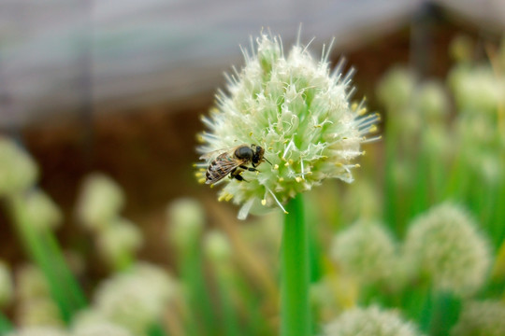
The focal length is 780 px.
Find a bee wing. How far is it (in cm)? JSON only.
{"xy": [221, 168], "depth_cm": 15.8}
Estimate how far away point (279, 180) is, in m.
0.144
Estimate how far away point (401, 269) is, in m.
0.217
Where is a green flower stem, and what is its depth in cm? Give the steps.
Location: (48, 260)
Endpoints: (11, 196), (76, 312)
Size in pixels = √((76 - 11)² + (312 - 196)²) = 133 px
Real size ≈ 4.9 cm
Distance = focal length × real size / size in pixels = 780 × 4.9 / 133 = 28.7 cm
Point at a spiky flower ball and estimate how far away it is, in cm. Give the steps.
Location: (285, 124)
Endpoints: (227, 199), (338, 66)
Size in pixels = √((338 - 227)² + (199 - 66)²) = 173 px
Real size ≈ 3.2 cm
Distance = focal length × real size / size in pixels = 780 × 3.2 / 173 = 14.4 cm
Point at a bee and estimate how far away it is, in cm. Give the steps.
Location: (234, 162)
Endpoints: (205, 174), (264, 152)
Size in pixels = √((264 - 205)² + (174 - 152)²) = 63 px
Real size ≈ 1.2 cm
Distance = focal length × real size / size in pixels = 780 × 1.2 / 63 = 14.9 cm
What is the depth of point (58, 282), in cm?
28.3
